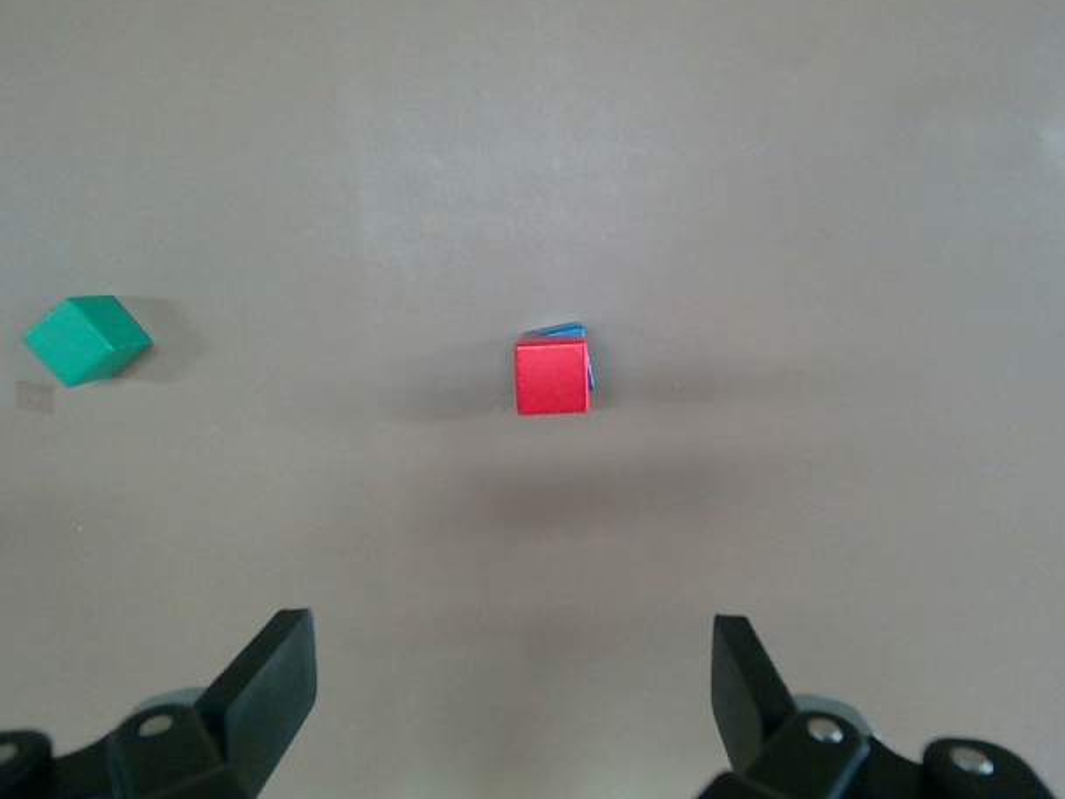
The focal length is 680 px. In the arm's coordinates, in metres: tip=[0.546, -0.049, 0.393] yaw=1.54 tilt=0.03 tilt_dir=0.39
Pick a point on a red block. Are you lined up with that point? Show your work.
Red block: at (549, 366)
Where the gripper would land: (539, 410)
Offset right in the picture ~ 0.008 m
Offset up in the picture ~ 0.029 m
Picture right, in the arm's axes = (cos(yaw), sin(yaw)) = (cos(1.54), sin(1.54)) = (0.031, 1.000)
Picture up, in the arm's axes = (-sin(yaw), cos(yaw)) = (-1.000, 0.031)
Move = offset right * picture right + offset up * picture up = 0.008 * (0.031, 1.000) + 0.029 * (-1.000, 0.031) = (-0.029, 0.009) m
Goal = tip + move = (0.546, -0.049) + (-0.029, 0.009) = (0.517, -0.040) m
Length of the move = sqrt((-0.029)**2 + 0.009**2) = 0.030 m
Lined up (within 0.02 m)? 0.030 >= 0.02, so no
